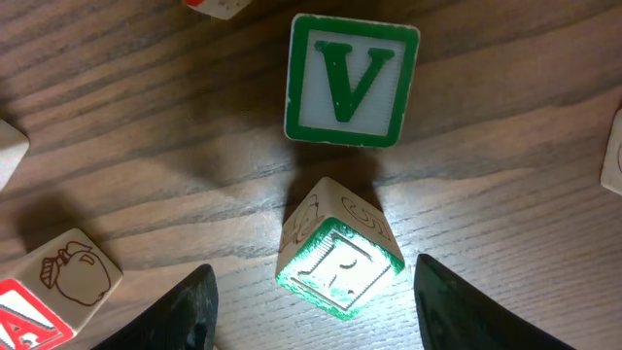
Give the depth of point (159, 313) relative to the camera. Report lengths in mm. Around 67 millimeters.
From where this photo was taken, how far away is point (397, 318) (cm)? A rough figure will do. I'd say 14 centimeters.
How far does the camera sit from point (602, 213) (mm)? 122 millimeters from the camera.
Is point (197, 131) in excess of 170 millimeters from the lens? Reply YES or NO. NO
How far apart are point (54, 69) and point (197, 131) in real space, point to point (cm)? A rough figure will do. It's about 5 centimeters.
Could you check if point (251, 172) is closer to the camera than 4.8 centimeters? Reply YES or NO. NO
